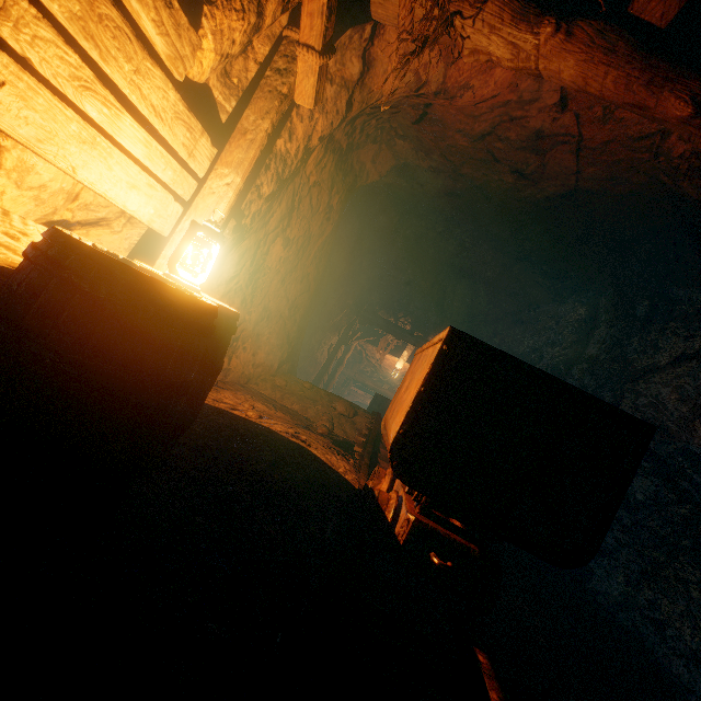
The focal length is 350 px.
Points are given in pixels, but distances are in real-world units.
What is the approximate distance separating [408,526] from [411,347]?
35.0 feet

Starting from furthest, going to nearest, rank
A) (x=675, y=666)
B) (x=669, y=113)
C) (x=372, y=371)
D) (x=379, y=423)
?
1. (x=372, y=371)
2. (x=379, y=423)
3. (x=675, y=666)
4. (x=669, y=113)

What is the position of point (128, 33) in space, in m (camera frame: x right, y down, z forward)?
(-1.04, -1.49, 1.65)

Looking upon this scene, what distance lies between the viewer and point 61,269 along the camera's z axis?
1.05 m

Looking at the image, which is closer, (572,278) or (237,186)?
(237,186)

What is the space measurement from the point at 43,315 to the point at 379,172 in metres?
5.71

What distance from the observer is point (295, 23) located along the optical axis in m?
2.47

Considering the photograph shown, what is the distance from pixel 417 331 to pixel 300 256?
6.35 m

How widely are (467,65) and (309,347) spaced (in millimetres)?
7456

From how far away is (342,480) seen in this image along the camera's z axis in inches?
131

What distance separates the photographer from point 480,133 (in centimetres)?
450

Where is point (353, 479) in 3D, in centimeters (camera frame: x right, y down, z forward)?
(3, 129, 352)

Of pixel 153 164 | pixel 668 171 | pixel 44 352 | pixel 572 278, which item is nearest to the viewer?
pixel 44 352

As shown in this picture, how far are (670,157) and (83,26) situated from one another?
468 cm

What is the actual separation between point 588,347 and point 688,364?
2.14 m

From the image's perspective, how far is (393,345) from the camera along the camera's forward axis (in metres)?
13.5

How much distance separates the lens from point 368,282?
1062 cm

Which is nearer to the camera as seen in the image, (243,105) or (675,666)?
(243,105)

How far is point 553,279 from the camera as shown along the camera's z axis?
7586 mm

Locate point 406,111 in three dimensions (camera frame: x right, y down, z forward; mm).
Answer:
(751, -3185, 4664)

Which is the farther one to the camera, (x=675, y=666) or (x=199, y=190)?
(x=675, y=666)

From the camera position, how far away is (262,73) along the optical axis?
266 centimetres

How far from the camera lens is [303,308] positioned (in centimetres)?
648
